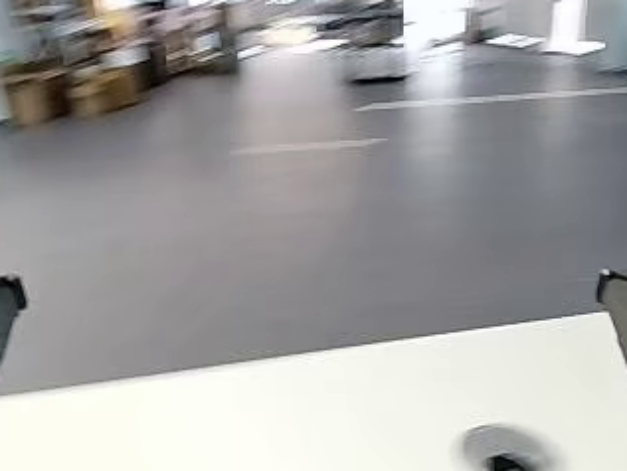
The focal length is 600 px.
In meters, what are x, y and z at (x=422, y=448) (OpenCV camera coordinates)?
(0.073, 0.143, 0.389)

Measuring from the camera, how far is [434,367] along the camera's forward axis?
48.1cm

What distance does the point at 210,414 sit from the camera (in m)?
0.446

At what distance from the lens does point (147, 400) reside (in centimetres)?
47.1

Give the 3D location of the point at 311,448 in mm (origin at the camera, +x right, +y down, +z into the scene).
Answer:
(-1, 145, 399)

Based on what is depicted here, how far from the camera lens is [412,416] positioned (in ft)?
1.389

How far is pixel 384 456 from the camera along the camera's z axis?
0.386 metres

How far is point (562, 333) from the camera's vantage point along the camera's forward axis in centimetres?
52.0

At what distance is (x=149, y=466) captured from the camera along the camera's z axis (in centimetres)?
39.7

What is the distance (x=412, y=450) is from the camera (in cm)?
38.8

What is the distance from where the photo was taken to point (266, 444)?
1.338ft
